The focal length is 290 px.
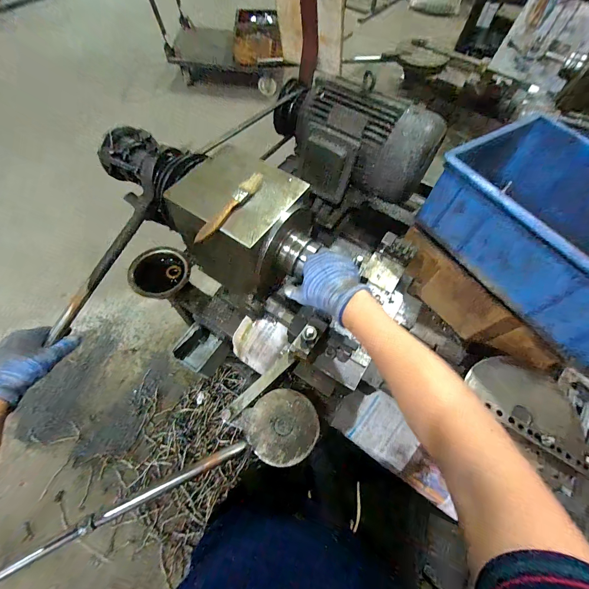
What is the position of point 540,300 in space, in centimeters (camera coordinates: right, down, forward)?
(39.3, 1.0, 45.6)

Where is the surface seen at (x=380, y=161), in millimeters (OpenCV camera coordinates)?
(181, -278, 600)

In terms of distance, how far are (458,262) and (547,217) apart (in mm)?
258

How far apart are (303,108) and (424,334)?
1.798 ft

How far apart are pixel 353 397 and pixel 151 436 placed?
98.8cm

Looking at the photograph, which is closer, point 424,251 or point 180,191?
point 180,191

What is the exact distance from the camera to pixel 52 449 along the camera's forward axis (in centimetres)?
113.6

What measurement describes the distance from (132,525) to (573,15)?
3472mm

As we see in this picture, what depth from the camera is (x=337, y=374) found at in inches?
16.64

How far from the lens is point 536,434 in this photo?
1.406 feet

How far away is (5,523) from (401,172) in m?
1.616

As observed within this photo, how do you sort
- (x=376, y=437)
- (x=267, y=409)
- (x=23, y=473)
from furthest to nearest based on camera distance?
(x=23, y=473) → (x=376, y=437) → (x=267, y=409)

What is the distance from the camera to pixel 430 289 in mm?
661

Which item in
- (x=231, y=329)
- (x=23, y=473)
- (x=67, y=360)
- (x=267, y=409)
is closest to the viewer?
(x=267, y=409)

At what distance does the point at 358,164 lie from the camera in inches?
24.11

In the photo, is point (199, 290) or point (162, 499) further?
point (162, 499)

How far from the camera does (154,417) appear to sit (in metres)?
1.205

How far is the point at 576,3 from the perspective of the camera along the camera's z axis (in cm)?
171.3

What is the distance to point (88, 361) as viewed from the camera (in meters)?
1.301

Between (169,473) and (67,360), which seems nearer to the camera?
(169,473)

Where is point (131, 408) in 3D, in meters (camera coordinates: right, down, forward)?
(-0.686, 0.477, 1.202)

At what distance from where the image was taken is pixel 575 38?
1.766m

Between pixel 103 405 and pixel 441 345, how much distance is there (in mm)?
1328
